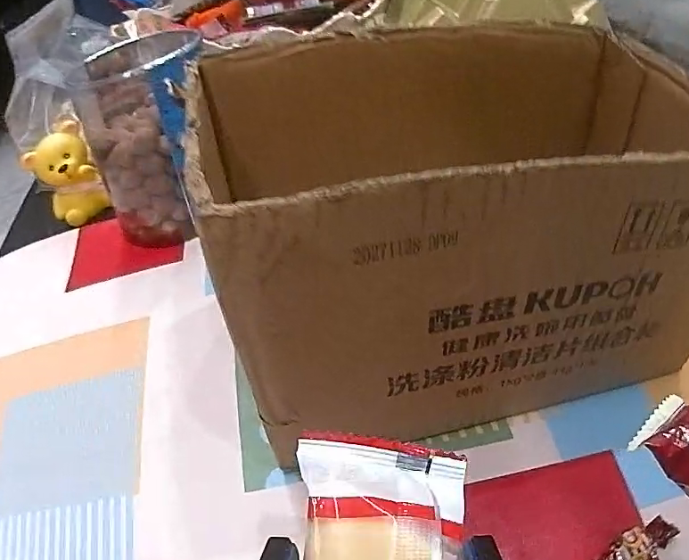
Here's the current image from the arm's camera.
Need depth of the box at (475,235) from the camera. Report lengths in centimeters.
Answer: 16.9 centimeters
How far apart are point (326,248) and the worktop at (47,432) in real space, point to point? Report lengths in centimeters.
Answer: 23.1 centimeters
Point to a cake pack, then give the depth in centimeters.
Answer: (377,521), 11.1 centimeters
